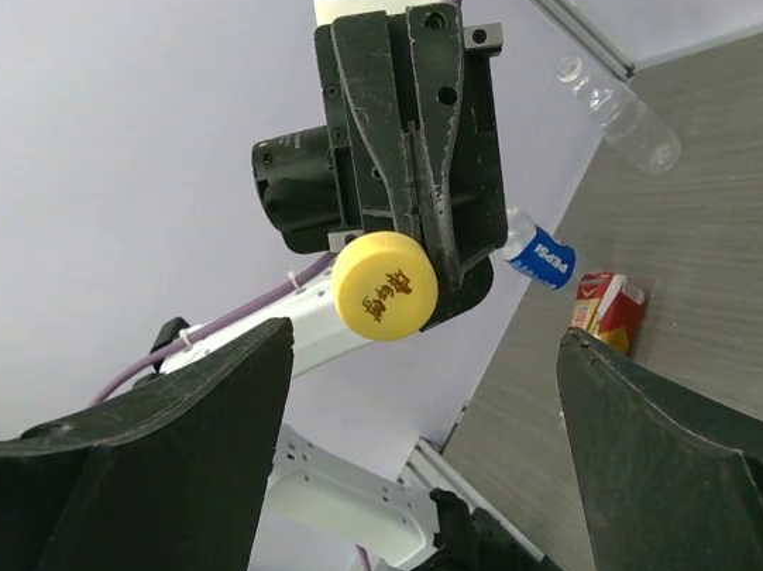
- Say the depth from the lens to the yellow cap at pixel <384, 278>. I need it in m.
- 0.150 m
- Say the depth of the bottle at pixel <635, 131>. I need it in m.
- 0.696 m
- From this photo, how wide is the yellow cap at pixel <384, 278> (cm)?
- 2.8 cm
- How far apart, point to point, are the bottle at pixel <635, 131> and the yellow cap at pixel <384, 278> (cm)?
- 63.4 cm
